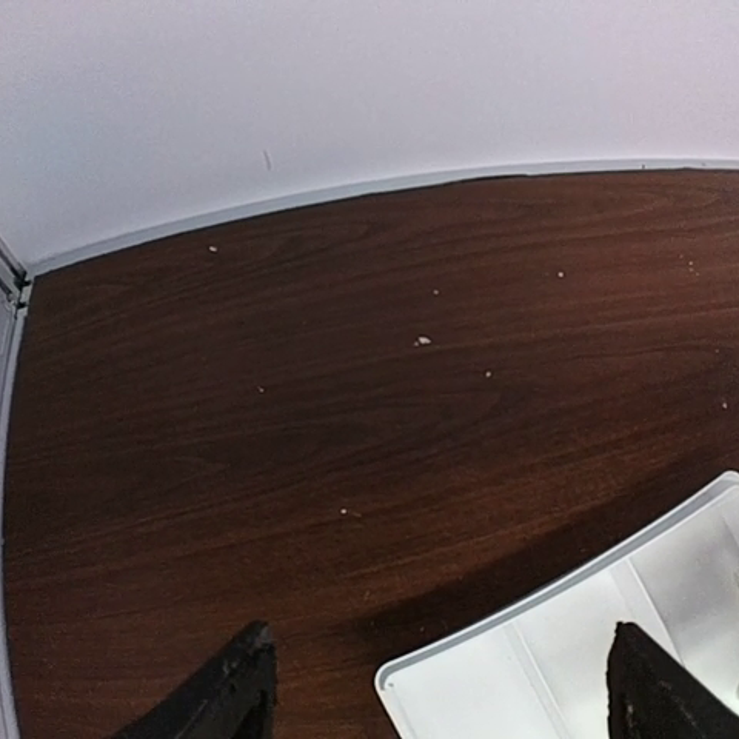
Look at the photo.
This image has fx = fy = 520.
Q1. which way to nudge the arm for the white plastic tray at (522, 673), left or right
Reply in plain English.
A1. Right, judging by the image.

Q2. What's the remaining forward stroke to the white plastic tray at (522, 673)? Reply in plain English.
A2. Still 11.9 centimetres.

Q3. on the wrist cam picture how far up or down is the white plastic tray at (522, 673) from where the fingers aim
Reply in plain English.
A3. Go 18.8 centimetres down.

